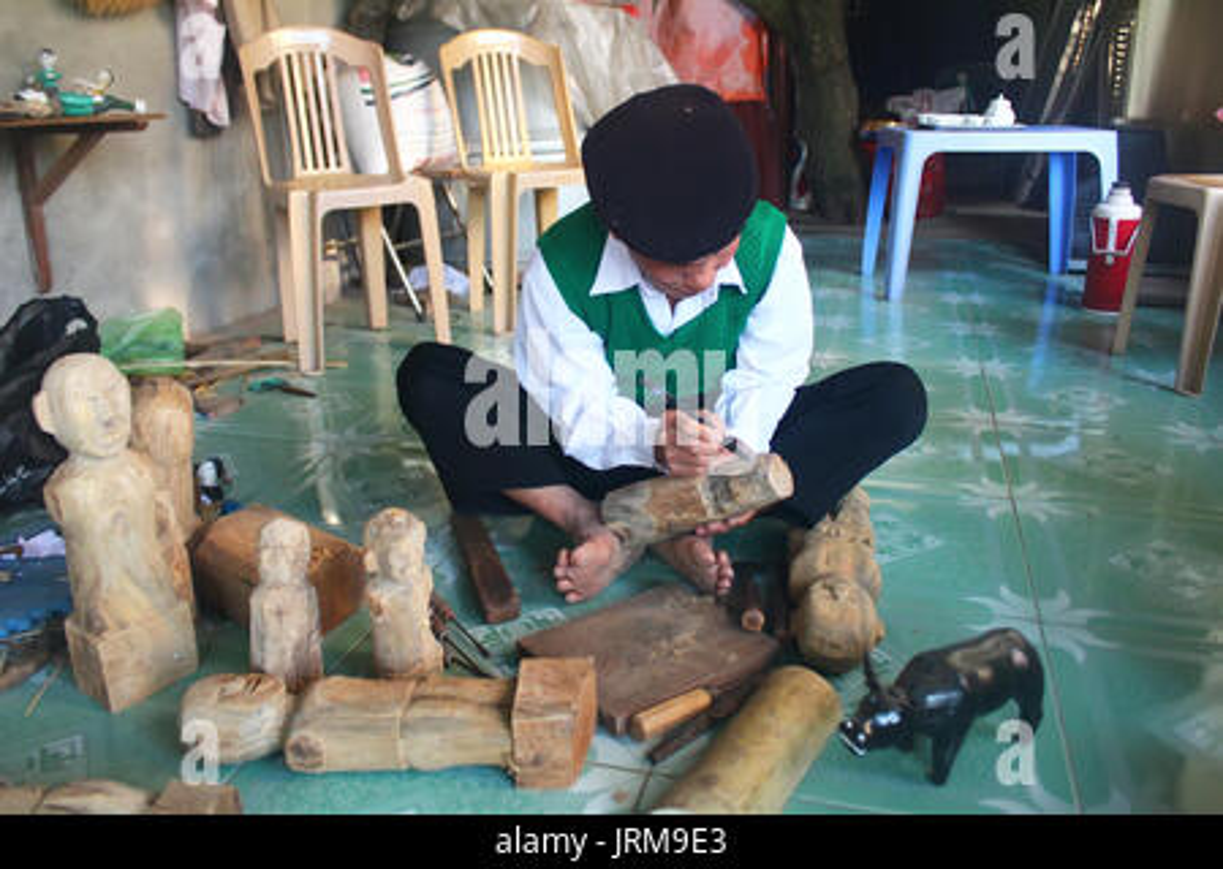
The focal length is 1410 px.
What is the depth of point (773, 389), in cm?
201.1
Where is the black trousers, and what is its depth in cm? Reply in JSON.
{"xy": [805, 435], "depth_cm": 206.9}
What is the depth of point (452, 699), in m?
1.643
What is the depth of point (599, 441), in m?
2.001
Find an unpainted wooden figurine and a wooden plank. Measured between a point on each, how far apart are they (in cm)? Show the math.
Unpainted wooden figurine: at (115, 539), depth ≈ 171.9 cm
Wooden plank: at (656, 650), depth ≈ 184.1 cm
Offset in the image plane ≈ 67.9 cm
Depth offset = 184.1 - 171.9 = 12.2 cm
Straight-line distance = sqrt(offset in the image plane^2 + depth offset^2) = sqrt(67.9^2 + 12.2^2) = 69.0 cm
